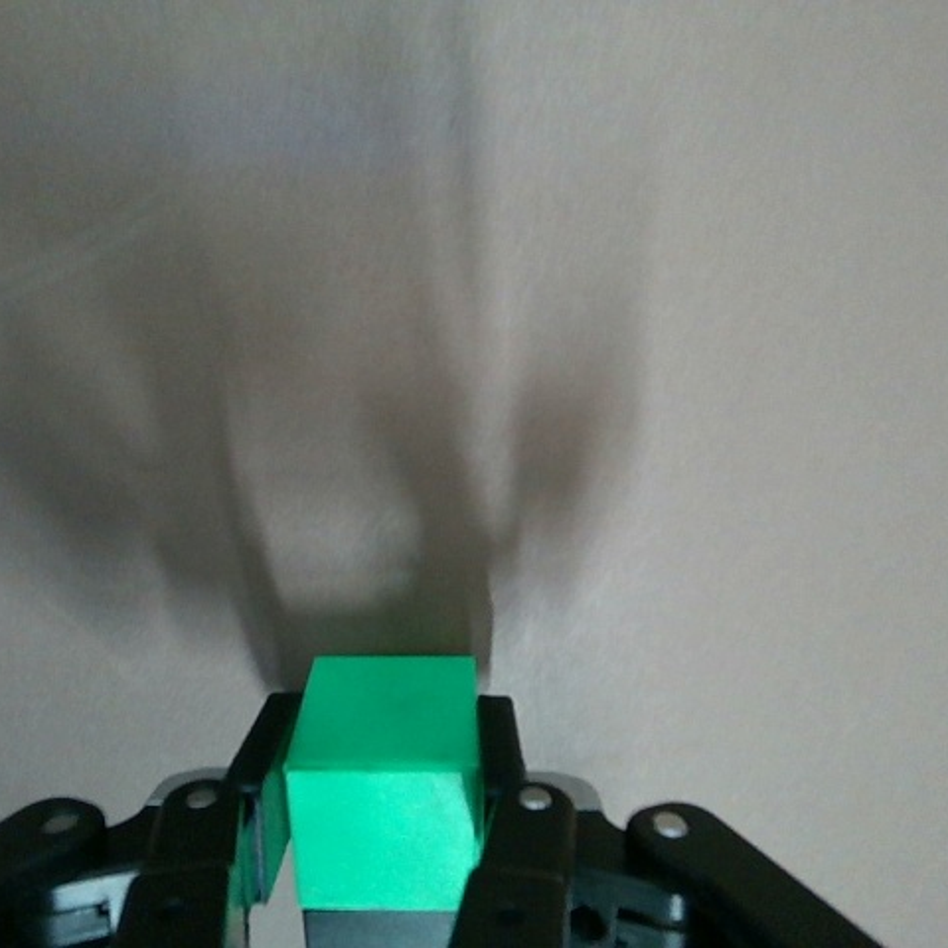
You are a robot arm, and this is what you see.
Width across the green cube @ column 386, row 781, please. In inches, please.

1.3in or so.

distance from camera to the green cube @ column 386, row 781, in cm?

About 13.0cm.

